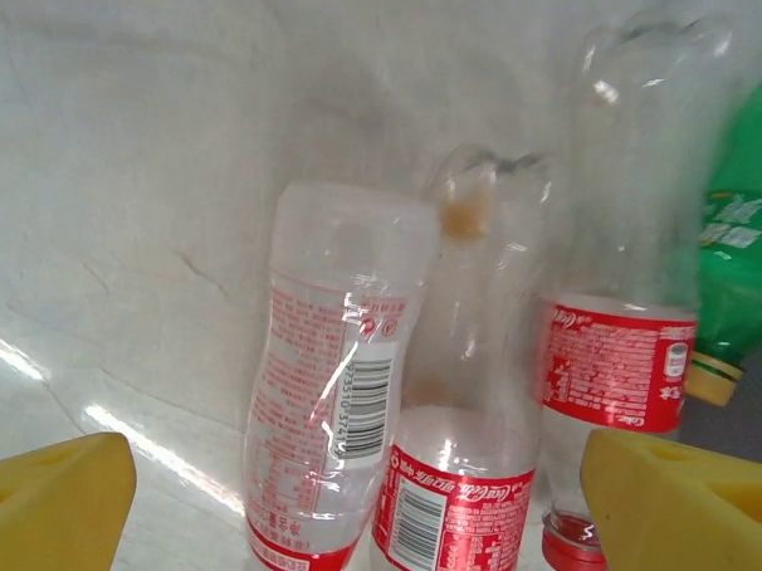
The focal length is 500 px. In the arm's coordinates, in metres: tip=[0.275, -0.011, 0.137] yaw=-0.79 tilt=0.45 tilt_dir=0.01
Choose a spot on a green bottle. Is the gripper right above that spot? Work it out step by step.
Green bottle: pixel (729, 331)
Spot straight below the gripper: (286, 356)
Error right in the image: about 0.207 m
Error up in the image: about -0.012 m (measured in the arm's xy plane; from this camera angle, the point appears above the landing spot)
Image right, in the arm's axes = (cos(yaw), sin(yaw)) = (cos(-0.79), sin(-0.79)) = (0.704, -0.710)
Image up, in the arm's axes = (-sin(yaw), cos(yaw)) = (0.710, 0.704)
Move = error right * image right + error up * image up = 0.207 * (0.704, -0.710) + (-0.012) * (0.710, 0.704) = (0.137, -0.155) m
Goal = tip + move = (0.275, -0.011) + (0.137, -0.155) = (0.412, -0.166) m
Length of the move = sqrt(0.137^2 + (-0.155)^2) = 0.207 m
Lined up (within 0.02 m)? 0.207 >= 0.02, so no
